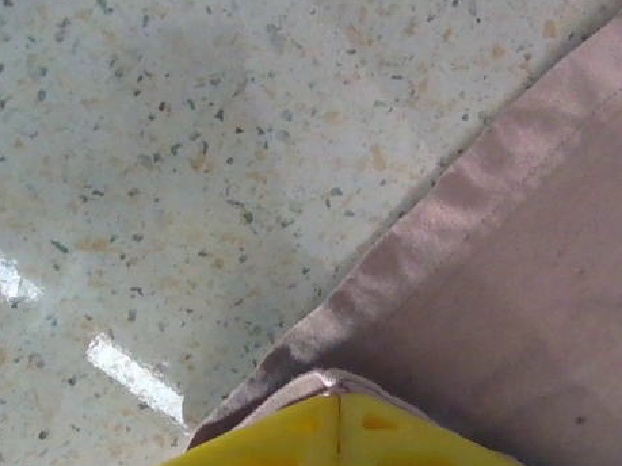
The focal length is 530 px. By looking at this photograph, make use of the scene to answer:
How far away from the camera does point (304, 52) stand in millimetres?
131

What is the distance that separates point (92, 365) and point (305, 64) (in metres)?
0.095

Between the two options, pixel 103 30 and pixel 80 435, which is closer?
pixel 103 30

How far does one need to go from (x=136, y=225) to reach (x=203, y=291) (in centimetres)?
2.5

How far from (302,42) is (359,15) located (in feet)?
0.053

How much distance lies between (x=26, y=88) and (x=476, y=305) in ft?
0.440

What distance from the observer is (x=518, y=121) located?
148 mm

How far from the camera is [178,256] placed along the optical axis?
0.451 ft

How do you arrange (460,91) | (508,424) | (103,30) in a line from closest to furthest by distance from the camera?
(103,30), (460,91), (508,424)

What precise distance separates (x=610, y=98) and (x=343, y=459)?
13.9cm

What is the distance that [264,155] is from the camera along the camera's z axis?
5.33 inches

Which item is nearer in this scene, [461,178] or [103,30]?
[103,30]

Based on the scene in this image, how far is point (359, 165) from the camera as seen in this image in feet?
0.464

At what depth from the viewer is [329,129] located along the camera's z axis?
5.40 inches

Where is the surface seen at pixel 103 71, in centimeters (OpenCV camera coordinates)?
(-4.7, -3.7, 12.2)

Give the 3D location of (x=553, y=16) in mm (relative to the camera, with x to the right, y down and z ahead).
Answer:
(67, -60, 142)

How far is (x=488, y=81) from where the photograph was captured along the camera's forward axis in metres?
0.143

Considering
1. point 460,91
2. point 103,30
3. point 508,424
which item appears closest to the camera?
point 103,30

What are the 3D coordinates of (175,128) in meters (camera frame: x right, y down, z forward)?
(-0.033, -0.025, 0.129)

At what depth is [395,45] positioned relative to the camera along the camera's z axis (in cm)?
13.5

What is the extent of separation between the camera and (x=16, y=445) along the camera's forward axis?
142 millimetres

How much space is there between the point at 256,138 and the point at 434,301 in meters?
0.072
